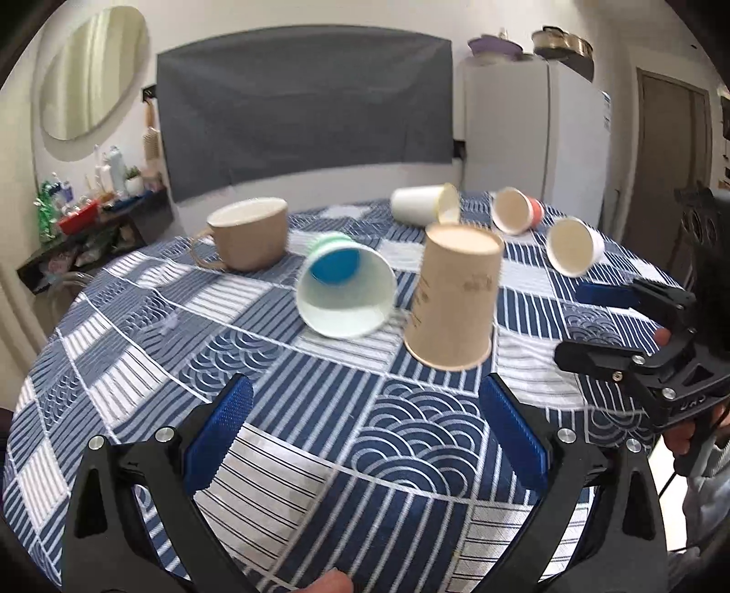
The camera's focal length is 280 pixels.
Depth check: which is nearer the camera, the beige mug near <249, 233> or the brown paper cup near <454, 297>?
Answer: the brown paper cup
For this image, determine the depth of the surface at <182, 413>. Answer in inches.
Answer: approximately 6.0 in
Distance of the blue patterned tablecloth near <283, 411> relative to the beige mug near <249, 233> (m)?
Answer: approximately 0.195 m
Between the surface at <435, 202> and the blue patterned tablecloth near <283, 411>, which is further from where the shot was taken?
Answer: the surface at <435, 202>
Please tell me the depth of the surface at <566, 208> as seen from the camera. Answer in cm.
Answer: approximately 79.3 cm
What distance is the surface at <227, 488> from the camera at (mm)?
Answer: approximately 114 mm
